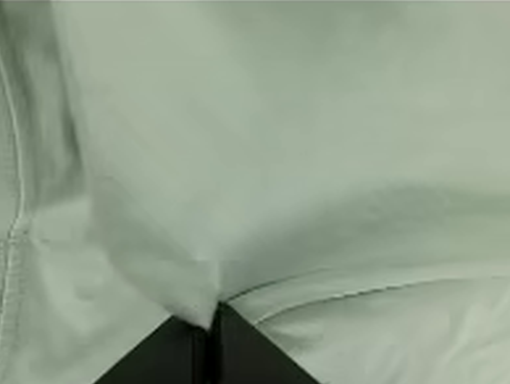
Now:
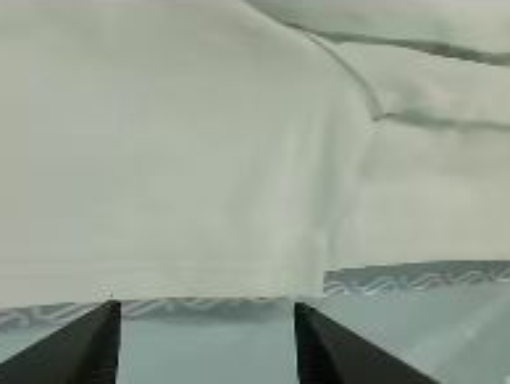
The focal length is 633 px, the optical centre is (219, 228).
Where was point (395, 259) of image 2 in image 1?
out of view
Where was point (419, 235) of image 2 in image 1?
out of view
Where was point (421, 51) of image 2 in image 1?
out of view
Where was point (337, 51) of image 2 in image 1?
out of view
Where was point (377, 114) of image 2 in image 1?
out of view
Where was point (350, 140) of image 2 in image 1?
out of view
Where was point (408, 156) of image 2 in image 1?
out of view
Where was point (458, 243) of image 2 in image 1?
out of view
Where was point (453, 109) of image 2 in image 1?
out of view
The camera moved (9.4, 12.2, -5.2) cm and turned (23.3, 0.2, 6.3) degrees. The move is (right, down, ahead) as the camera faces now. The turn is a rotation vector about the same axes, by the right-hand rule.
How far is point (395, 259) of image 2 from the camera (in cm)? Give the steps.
Same point in image 1: out of view, so can't triangulate
Depth ≈ 36.2 cm
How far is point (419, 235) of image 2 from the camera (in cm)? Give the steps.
Same point in image 1: out of view, so can't triangulate
Depth ≈ 36.7 cm
